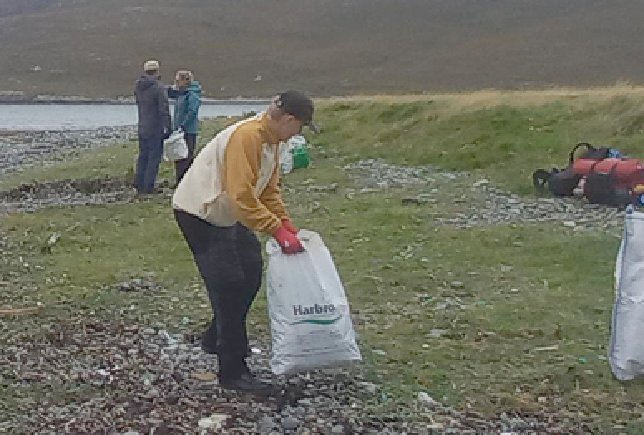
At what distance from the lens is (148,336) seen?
25.0 feet

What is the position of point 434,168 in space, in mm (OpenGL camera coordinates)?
(2093, 911, -18059)

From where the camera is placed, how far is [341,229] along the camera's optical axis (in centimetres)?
1231

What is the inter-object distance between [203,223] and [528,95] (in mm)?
19360

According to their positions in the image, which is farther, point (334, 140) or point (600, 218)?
point (334, 140)

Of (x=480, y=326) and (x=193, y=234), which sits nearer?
(x=193, y=234)

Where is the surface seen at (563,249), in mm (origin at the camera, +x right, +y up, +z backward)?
(2656, -356, -10566)

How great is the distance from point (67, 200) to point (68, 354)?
9336mm

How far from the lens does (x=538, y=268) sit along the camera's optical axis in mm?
9847

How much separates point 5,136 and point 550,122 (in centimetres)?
2867

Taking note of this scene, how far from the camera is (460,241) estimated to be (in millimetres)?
11194

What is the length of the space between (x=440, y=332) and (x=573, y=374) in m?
1.35

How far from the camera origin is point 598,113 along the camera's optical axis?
18471 millimetres

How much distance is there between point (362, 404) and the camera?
5.98 metres

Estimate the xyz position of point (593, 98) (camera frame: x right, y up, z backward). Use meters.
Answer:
(5.69, 2.49, -20.17)

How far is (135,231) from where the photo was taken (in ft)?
41.1

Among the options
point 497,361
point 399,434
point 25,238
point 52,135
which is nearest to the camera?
point 399,434

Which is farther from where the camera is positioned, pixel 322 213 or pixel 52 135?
pixel 52 135

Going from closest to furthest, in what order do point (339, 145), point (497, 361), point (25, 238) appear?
point (497, 361) < point (25, 238) < point (339, 145)

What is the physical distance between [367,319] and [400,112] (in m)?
16.2

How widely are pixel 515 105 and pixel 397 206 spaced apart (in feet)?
26.0

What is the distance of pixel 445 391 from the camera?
20.4 feet

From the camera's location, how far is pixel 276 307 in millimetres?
5894
